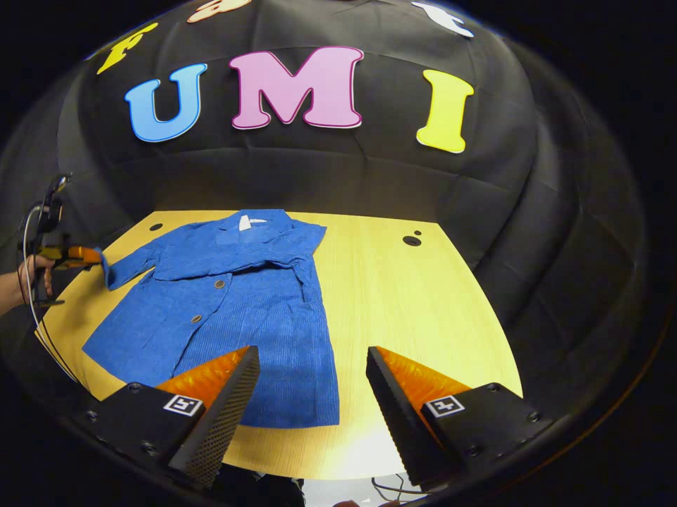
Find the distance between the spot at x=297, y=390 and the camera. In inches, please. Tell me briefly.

The range from the camera to the spot at x=297, y=390 is 9.7 in.

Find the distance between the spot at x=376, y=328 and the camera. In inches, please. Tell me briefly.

The range from the camera to the spot at x=376, y=328 is 14.3 in.

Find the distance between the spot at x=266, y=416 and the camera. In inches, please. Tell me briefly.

The range from the camera to the spot at x=266, y=416 is 8.0 in.

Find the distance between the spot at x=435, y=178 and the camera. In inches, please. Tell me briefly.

The range from the camera to the spot at x=435, y=178 is 24.6 in.

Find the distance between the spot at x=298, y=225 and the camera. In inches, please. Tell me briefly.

The range from the camera to the spot at x=298, y=225 is 24.9 in.

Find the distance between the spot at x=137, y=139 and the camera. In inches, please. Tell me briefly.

The range from the camera to the spot at x=137, y=139 is 17.5 in.

